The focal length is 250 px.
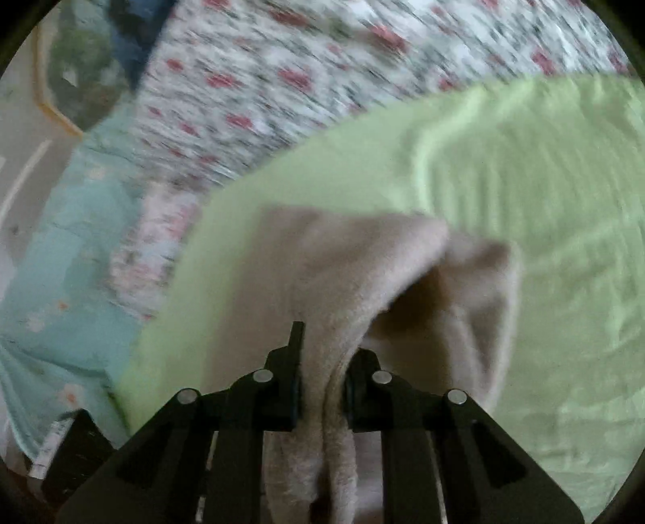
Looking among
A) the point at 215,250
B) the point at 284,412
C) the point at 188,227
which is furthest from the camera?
the point at 188,227

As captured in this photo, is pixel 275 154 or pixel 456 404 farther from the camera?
pixel 275 154

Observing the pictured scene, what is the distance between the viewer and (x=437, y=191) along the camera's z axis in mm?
206

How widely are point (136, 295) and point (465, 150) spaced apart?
2.719ft

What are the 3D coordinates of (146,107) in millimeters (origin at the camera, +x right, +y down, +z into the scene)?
(-402, -369, 375)

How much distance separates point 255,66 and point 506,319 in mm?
422

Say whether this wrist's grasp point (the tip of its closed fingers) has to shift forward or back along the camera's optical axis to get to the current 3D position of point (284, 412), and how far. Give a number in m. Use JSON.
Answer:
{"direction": "back", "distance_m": 0.063}

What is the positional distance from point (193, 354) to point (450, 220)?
41.4cm

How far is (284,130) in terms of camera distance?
1.303 ft

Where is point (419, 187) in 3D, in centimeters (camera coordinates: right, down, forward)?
(9.7, -7.8, 21.9)

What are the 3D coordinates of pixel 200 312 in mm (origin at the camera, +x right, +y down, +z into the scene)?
(-210, 79, 397)

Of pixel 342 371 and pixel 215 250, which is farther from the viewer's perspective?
pixel 215 250

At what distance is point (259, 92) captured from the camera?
1.055 ft

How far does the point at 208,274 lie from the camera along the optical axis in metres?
0.429

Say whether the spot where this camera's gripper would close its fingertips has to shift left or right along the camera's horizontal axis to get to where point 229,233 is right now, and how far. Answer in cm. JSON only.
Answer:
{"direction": "left", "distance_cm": 16.7}

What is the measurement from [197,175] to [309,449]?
67.9 centimetres

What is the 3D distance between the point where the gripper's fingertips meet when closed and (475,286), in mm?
99

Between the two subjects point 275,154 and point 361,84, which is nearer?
point 361,84

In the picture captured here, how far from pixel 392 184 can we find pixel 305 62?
221 millimetres

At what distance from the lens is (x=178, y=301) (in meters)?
0.493

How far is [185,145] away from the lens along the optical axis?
0.452 m

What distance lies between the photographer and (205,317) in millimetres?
380

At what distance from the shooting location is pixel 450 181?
198 millimetres

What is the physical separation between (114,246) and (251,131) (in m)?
0.570

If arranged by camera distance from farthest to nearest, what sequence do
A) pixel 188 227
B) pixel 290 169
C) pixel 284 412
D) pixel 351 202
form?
pixel 188 227 → pixel 290 169 → pixel 351 202 → pixel 284 412

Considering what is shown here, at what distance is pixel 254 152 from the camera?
47.0 centimetres

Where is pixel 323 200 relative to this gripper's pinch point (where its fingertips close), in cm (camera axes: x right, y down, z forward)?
(0.3, -11.8, 17.1)
